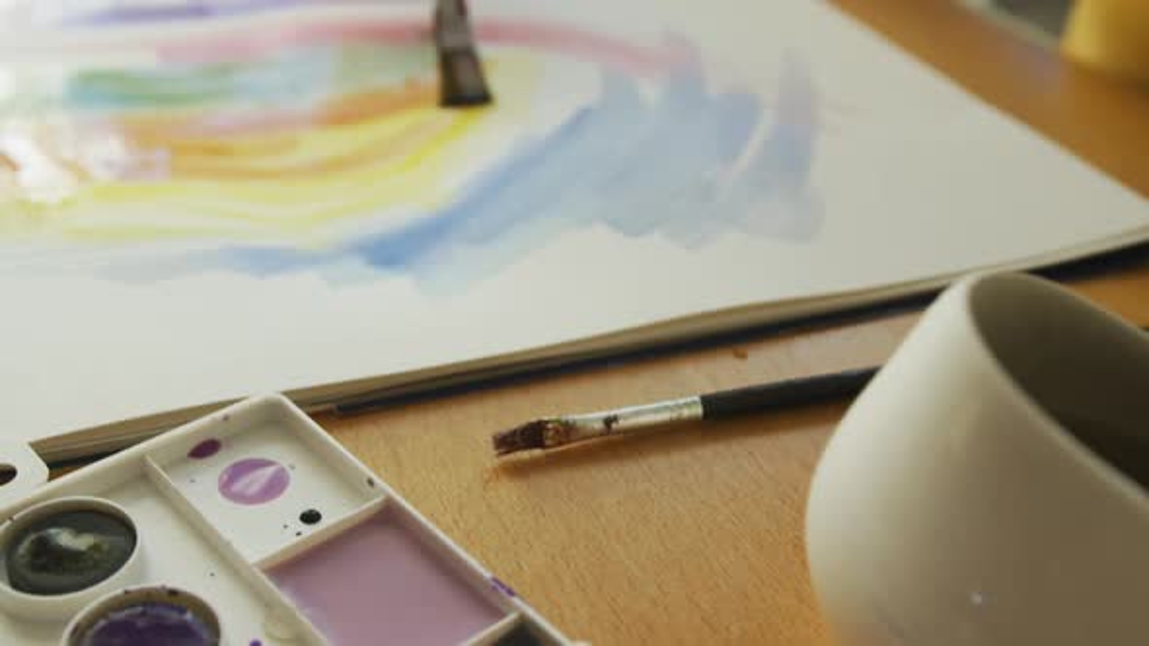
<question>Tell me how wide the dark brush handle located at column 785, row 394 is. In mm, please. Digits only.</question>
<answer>6</answer>
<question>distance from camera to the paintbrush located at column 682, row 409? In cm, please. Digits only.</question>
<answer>45.2</answer>
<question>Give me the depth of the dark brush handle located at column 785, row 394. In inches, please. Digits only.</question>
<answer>18.1</answer>
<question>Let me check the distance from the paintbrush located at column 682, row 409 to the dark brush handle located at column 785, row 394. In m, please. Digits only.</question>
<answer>0.028</answer>
